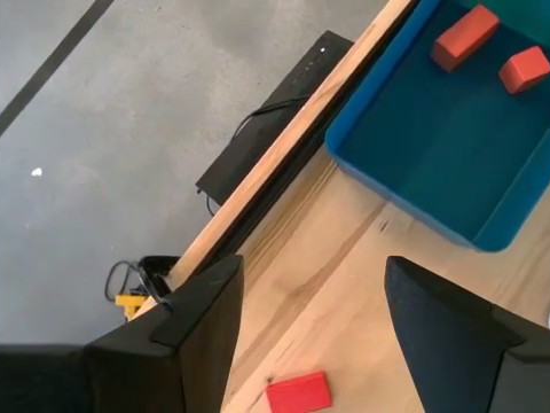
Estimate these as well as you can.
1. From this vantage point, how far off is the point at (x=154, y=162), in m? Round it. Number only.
1.39
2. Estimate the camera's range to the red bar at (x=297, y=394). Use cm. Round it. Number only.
37
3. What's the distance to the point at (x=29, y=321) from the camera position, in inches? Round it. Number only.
54
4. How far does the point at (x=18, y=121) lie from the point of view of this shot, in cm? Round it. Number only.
153
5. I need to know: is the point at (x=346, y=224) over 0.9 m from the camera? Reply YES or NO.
NO
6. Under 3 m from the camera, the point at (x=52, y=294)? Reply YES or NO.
YES
